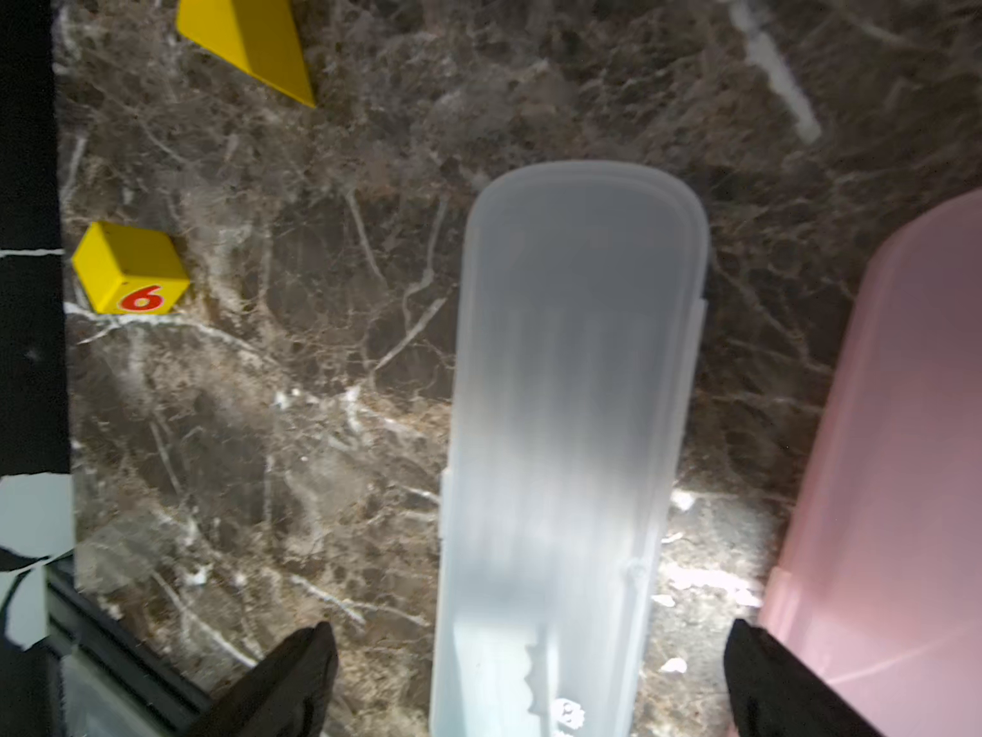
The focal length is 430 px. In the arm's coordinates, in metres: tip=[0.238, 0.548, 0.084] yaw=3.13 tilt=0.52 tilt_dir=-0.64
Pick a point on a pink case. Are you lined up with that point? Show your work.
Pink case: at (957, 594)
Where the gripper would land: (603, 522)
Error right in the image ≈ 0.096 m
Error up in the image ≈ -0.002 m
Image right, in the arm's axes = (cos(yaw), sin(yaw)) = (cos(3.13), sin(3.13)) = (-1.000, 0.012)
Image up, in the arm's axes = (-sin(yaw), cos(yaw)) = (-0.012, -1.000)
Move = error right × image right + error up × image up = 0.096 × (-1.000, 0.012) + (-0.002) × (-0.012, -1.000) = (-0.096, 0.003) m
New position = tip + move = (0.238, 0.548) + (-0.096, 0.003) = (0.142, 0.551) m
Distance to move = √((-0.096)² + 0.003²) = 0.096 m
Lined up (within 0.02 m)? 0.096 ≥ 0.02, so no
